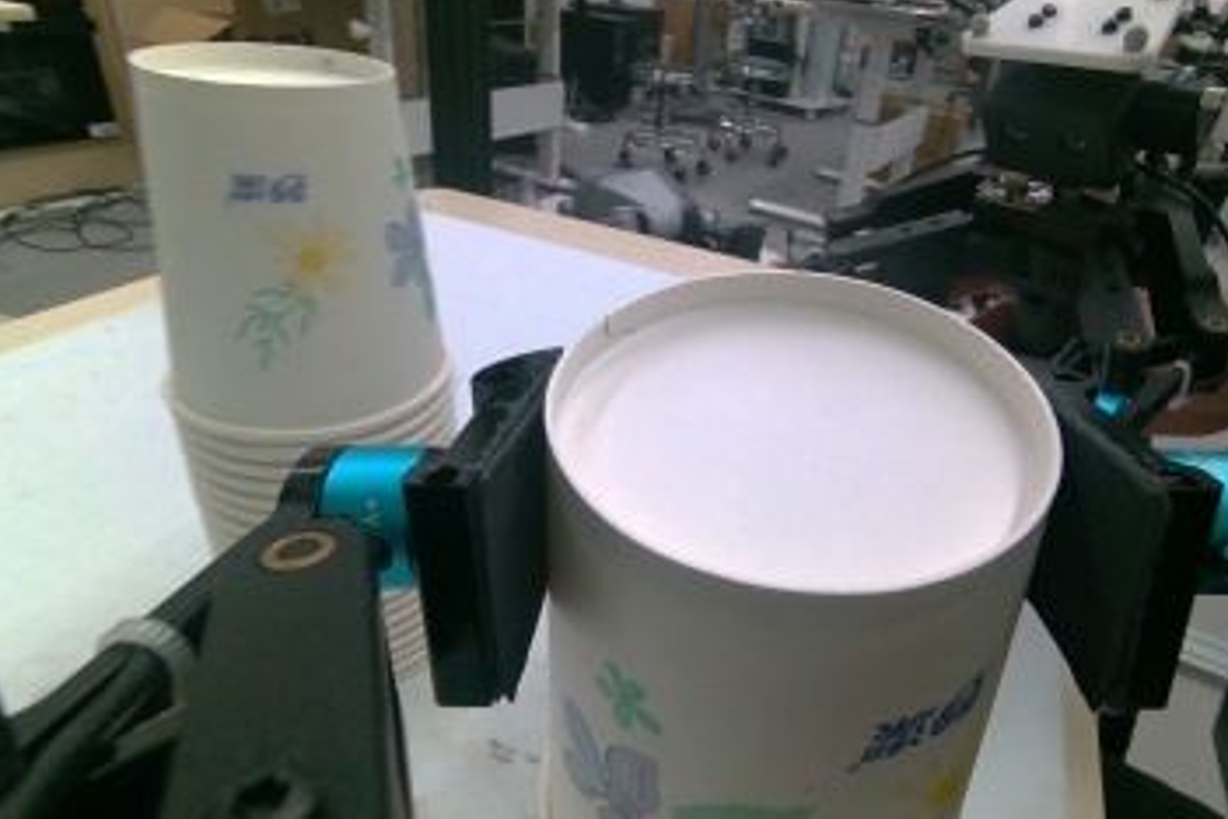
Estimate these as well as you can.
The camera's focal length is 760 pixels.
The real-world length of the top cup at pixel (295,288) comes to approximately 9.1 centimeters.
